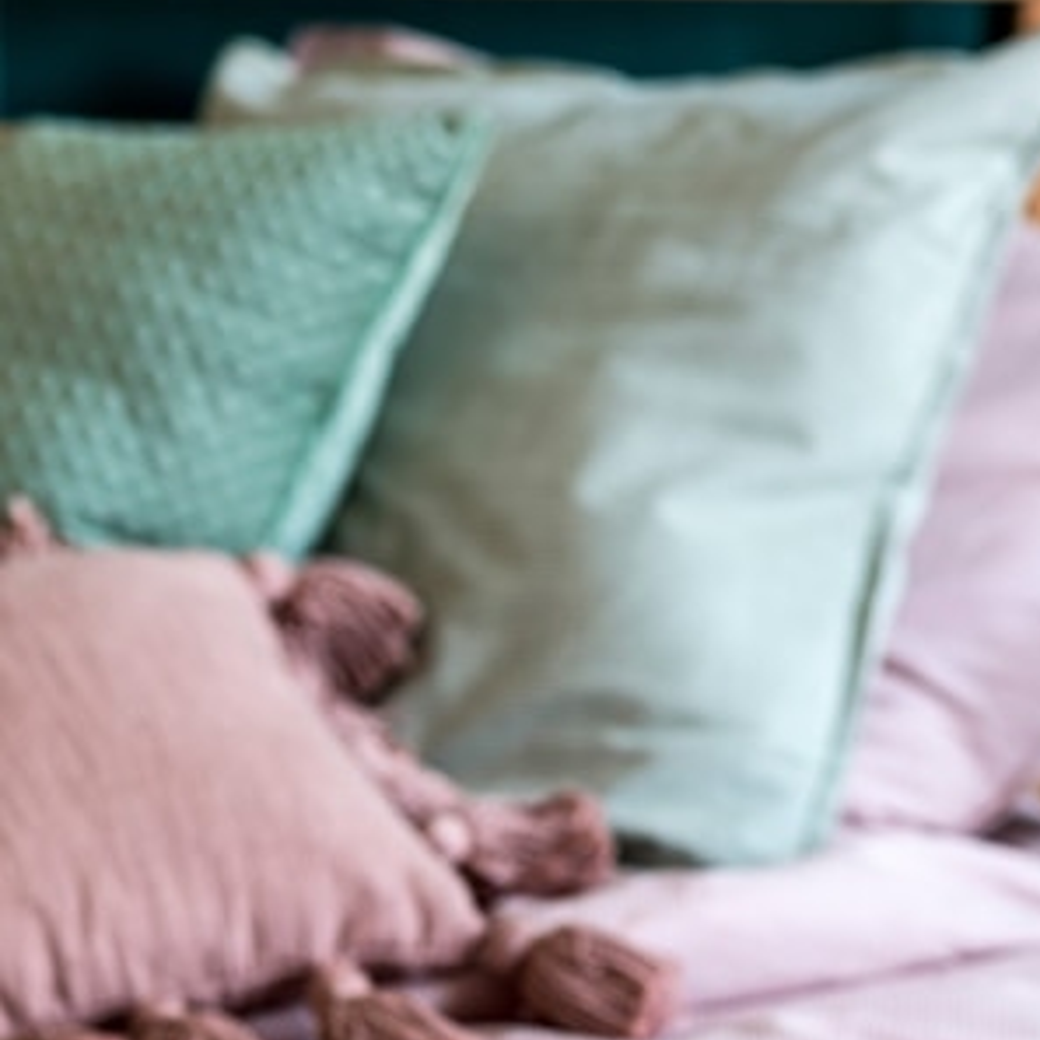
Give the depth of the mint green pillow seen at column 677, row 407 relative to the camera.
[A] 1.06 m [B] 4.76 m [C] 1.74 m [D] 2.88 m
D
Could you tell me whether the mint green pillow seen at column 677, row 407 would fit into a gap 0.6 m wide?
[A] No [B] Yes
B
